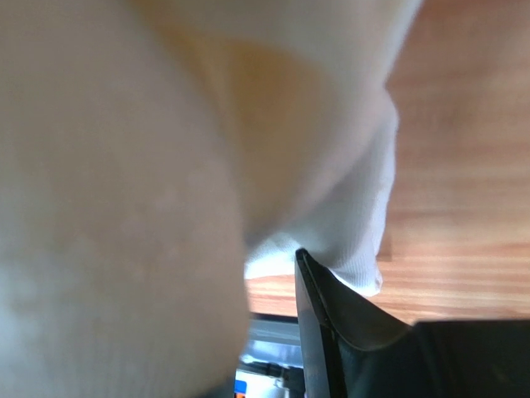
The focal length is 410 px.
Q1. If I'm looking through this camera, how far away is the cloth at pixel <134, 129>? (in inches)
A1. 2.5 inches

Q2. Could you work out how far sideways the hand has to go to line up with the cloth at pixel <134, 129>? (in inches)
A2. 0.8 inches left

